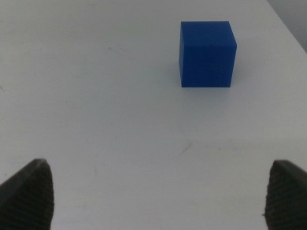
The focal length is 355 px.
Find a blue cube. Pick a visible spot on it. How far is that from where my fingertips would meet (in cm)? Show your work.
Where the fingertips would meet: pixel (162, 182), depth ≈ 11.9 cm
Blue cube: pixel (207, 53), depth ≈ 34.6 cm
Forward = object depth − fingertip depth = 34.6 − 11.9 = 22.7 cm
Right of the fingertips ≈ 5.6 cm
Down from the fingertips ≈ -6.5 cm
Total distance = √(forward² + right² + down²) = √(22.7² + 5.6² + (-6.5)²) = 24.3 cm
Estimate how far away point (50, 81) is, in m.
0.38
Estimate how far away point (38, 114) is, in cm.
34.2
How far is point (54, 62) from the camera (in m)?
0.41
